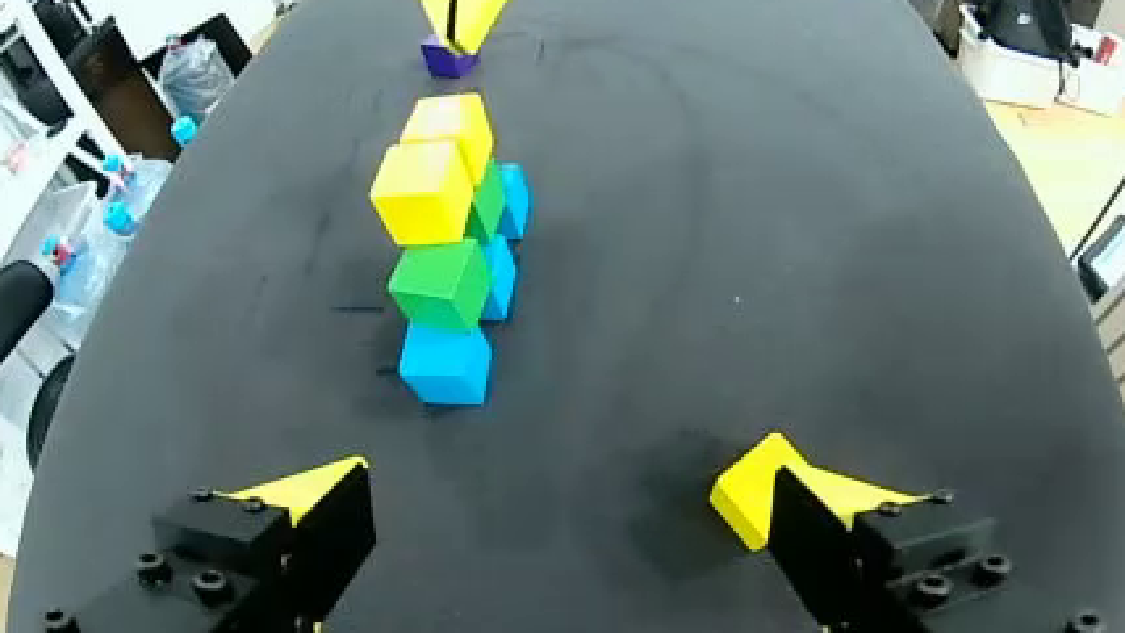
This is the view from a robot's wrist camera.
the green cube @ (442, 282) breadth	4.1cm
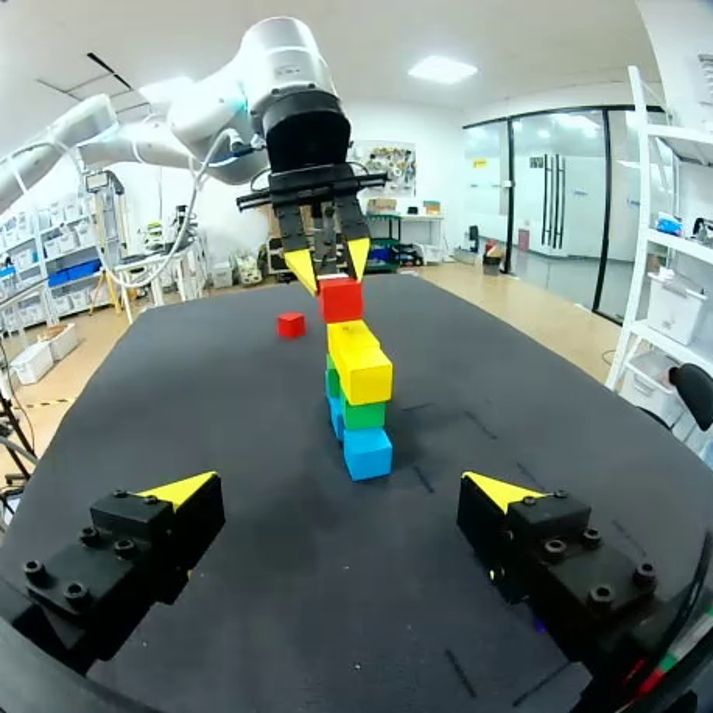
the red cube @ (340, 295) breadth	3.2cm
